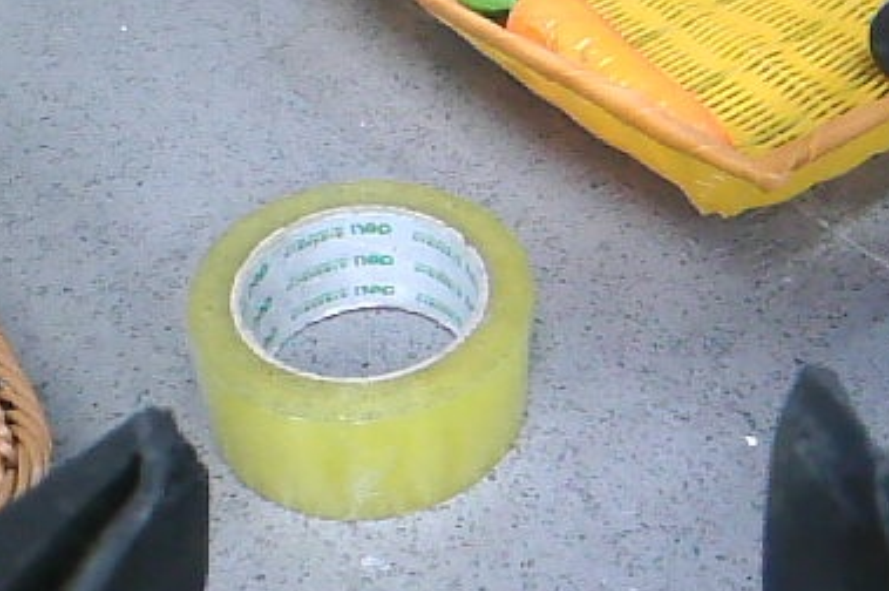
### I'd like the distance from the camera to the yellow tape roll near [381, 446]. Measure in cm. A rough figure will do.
roughly 34 centimeters

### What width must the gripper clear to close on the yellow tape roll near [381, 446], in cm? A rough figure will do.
roughly 10 centimeters

